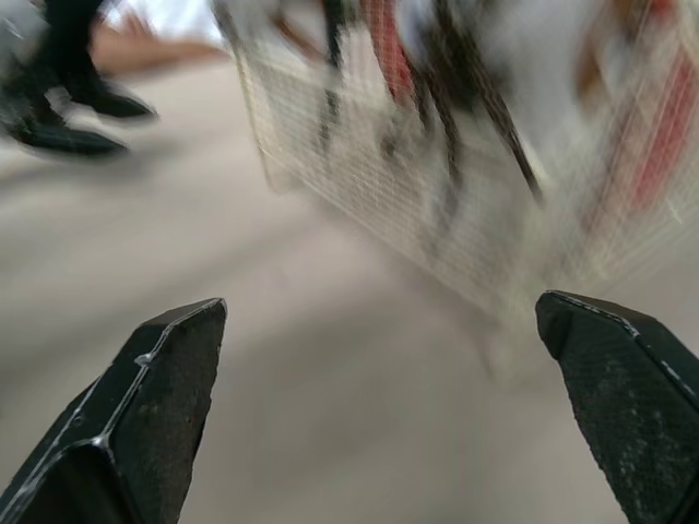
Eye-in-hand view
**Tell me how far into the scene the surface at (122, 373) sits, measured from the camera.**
6.3 cm

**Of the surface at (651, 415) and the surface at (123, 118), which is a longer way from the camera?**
the surface at (123, 118)

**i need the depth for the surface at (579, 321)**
8.4 cm

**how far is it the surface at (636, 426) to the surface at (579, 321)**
2.2 cm

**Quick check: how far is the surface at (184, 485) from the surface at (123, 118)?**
42.5 cm

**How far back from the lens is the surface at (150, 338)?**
7.0 cm

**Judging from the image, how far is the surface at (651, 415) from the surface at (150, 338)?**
8.0 cm

